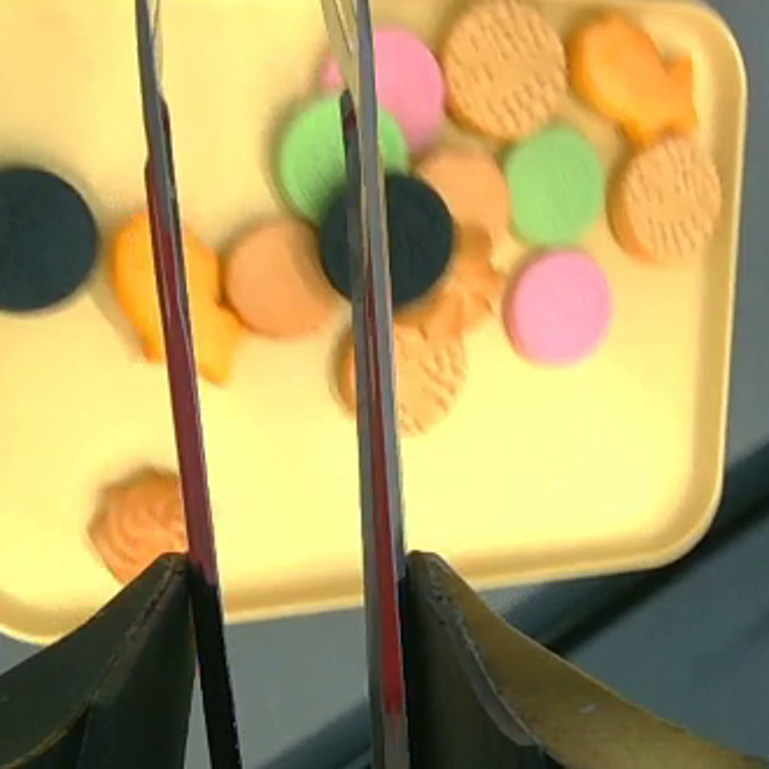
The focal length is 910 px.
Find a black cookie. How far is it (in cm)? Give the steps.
Location: (19, 236)
Edges: (22, 166), (22, 311)
Apparent size = 311 − 166 = 145 px
Real size ≈ 4.4 cm
Distance = focal length × real size / apparent size = 910 × 4.4 / 145 = 27.6 cm
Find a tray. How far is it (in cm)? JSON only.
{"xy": [574, 469], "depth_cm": 37.4}
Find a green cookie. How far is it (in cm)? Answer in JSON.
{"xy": [311, 152], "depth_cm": 30.6}
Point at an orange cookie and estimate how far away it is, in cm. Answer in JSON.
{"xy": [502, 50], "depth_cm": 32.0}
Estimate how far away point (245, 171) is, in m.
0.311
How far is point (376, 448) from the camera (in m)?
0.143
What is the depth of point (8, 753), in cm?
7.1
